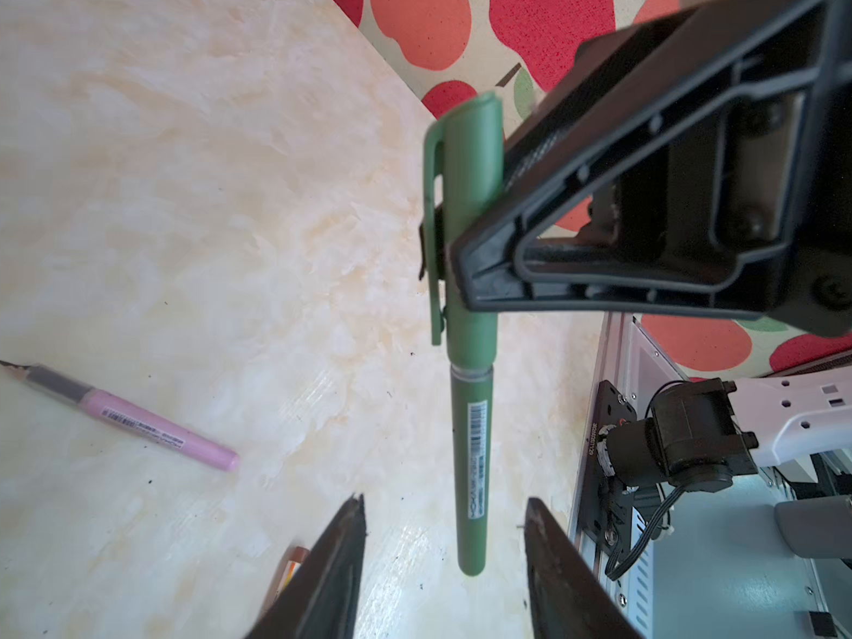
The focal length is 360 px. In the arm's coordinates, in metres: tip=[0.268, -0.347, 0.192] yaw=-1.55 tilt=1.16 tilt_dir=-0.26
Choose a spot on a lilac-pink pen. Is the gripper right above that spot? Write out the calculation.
Lilac-pink pen: at (99, 402)
Where the gripper would land: (277, 556)
Error right in the picture ≈ -0.110 m
Error up in the picture ≈ 0.062 m
Picture right, in the arm's axes = (cos(yaw), sin(yaw)) = (cos(-1.55), sin(-1.55)) = (0.021, -1.000)
Picture up, in the arm's axes = (-sin(yaw), cos(yaw)) = (1.000, 0.021)
Move = error right × picture right + error up × picture up = -0.110 × (0.021, -1.000) + 0.062 × (1.000, 0.021) = (0.060, 0.111) m
Target = tip + move = (0.268, -0.347) + (0.060, 0.111) = (0.328, -0.236) m
Distance to move = √(0.060² + 0.111²) = 0.126 m
Lined up (within 0.02 m)? 0.126 ≥ 0.02, so no
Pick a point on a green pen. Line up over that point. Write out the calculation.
Green pen: at (464, 136)
Where the gripper would land: (277, 556)
Error right in the picture ≈ -0.032 m (measured parallel to the ground, though from here the point appears right of the landing spot)
Error up in the picture ≈ 0.055 m
Picture right, in the arm's axes = (cos(yaw), sin(yaw)) = (cos(-1.55), sin(-1.55)) = (0.021, -1.000)
Picture up, in the arm's axes = (-sin(yaw), cos(yaw)) = (1.000, 0.021)
Move = error right × picture right + error up × picture up = -0.032 × (0.021, -1.000) + 0.055 × (1.000, 0.021) = (0.054, 0.033) m
Target = tip + move = (0.268, -0.347) + (0.054, 0.033) = (0.322, -0.314) m
Distance to move = √(0.054² + 0.033²) = 0.063 m
Lined up before moving (within 0.02 m)? 0.063 ≥ 0.02, so no
